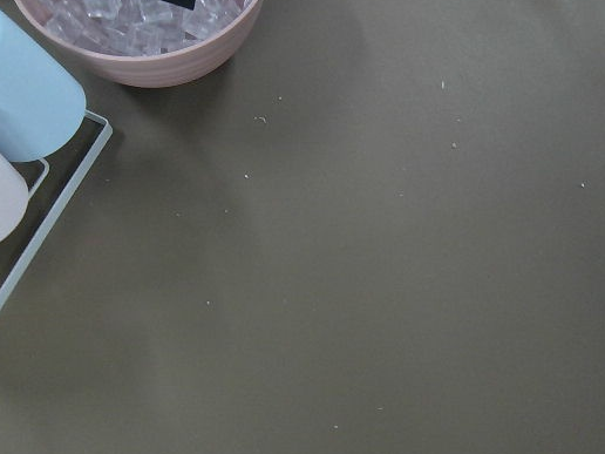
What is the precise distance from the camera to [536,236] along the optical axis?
454mm

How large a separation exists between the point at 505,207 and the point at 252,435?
0.274 meters

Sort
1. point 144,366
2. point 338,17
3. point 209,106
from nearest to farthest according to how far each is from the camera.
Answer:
1. point 144,366
2. point 209,106
3. point 338,17

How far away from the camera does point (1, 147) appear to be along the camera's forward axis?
13.75 inches

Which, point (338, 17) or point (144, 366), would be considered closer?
point (144, 366)

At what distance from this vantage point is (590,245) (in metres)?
0.454

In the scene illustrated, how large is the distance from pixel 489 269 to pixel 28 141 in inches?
13.84

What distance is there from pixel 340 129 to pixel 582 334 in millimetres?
255

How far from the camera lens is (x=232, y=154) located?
1.508 ft

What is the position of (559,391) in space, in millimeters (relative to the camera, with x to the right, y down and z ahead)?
(194, 124, 412)

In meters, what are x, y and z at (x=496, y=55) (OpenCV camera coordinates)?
(0.180, -0.159, 0.513)

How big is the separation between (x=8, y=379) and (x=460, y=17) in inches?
19.51

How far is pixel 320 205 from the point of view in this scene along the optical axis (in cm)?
44.9

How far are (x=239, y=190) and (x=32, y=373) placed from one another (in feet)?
0.679

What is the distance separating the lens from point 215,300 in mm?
416

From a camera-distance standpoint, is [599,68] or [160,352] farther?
[599,68]

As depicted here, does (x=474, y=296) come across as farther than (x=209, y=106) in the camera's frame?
No

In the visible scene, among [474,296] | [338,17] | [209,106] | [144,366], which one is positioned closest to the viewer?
[144,366]

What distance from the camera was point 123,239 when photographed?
0.427m

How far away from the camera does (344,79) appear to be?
1.615 feet

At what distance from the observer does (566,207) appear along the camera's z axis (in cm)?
46.5

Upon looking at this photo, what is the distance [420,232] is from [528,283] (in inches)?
3.70

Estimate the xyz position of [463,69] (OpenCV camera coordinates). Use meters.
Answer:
(0.147, -0.143, 0.505)
